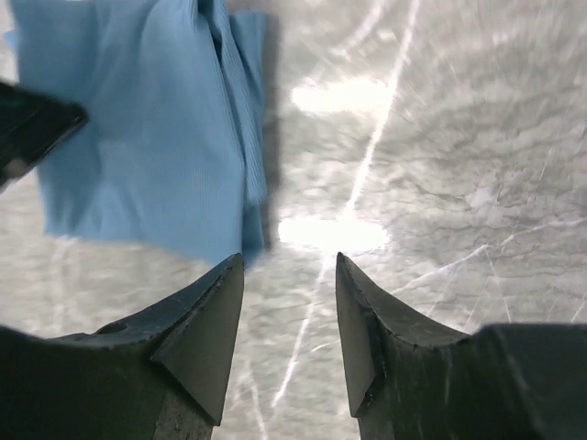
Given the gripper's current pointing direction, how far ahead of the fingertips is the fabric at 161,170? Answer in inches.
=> 4.6 inches
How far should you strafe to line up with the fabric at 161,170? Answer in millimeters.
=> 99 millimeters left
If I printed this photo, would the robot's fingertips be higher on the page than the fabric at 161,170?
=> no
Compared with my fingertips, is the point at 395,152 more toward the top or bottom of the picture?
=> top
